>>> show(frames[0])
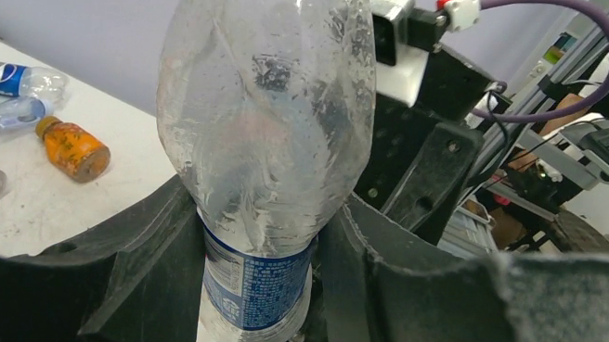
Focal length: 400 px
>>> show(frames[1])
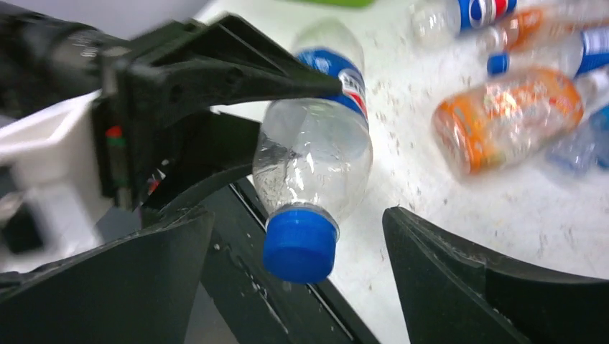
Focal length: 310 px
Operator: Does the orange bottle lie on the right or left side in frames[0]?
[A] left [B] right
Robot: [A]
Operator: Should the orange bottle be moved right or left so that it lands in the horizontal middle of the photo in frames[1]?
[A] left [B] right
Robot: [A]
